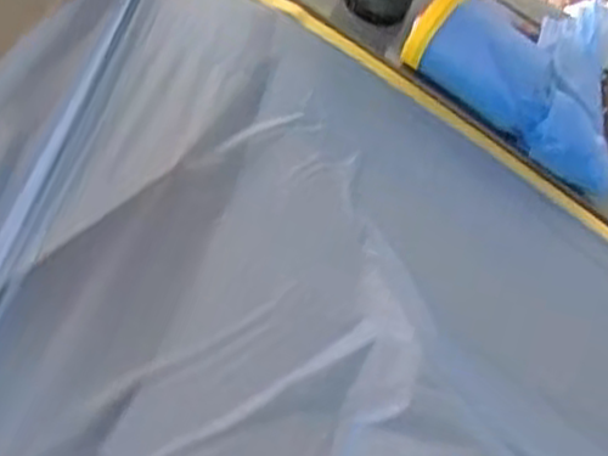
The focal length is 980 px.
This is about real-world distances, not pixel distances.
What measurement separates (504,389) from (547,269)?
0.112 m

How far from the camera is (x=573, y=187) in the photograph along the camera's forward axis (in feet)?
2.271

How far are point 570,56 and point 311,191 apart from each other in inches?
9.58

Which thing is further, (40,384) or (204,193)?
(204,193)

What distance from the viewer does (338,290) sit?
1.899 feet

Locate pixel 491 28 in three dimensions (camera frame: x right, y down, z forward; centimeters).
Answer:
(13.7, -14.5, 70.7)

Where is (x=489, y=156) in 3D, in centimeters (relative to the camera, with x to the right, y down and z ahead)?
(13.2, -5.1, 68.8)

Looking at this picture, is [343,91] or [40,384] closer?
[40,384]

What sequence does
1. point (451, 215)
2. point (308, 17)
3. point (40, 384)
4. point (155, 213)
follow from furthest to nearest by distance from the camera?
1. point (308, 17)
2. point (451, 215)
3. point (155, 213)
4. point (40, 384)

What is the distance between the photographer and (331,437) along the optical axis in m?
0.518

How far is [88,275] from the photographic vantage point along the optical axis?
533 mm

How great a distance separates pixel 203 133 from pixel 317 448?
0.235m

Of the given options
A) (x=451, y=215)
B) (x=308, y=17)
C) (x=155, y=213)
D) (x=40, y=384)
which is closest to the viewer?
(x=40, y=384)

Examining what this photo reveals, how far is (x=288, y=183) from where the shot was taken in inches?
24.75

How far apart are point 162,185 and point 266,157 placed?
0.302 feet

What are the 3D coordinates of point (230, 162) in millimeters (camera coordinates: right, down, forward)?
(-47, -42, 631)

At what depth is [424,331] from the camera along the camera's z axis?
0.567 meters

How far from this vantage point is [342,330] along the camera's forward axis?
565 millimetres

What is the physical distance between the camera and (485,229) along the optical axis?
648mm

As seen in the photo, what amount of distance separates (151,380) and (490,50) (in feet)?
1.129

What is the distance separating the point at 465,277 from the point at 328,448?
162 millimetres

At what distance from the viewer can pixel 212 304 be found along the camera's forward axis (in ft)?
1.806

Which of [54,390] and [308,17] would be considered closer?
[54,390]
